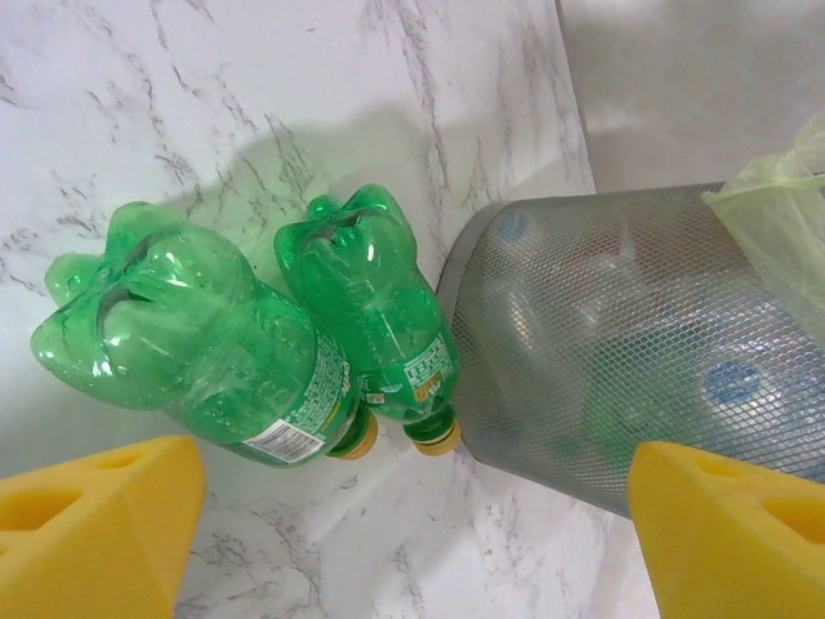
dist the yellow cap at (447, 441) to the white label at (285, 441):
132 mm
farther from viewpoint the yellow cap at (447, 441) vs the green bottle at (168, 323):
The yellow cap
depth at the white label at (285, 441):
186 mm
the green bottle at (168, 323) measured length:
115 mm
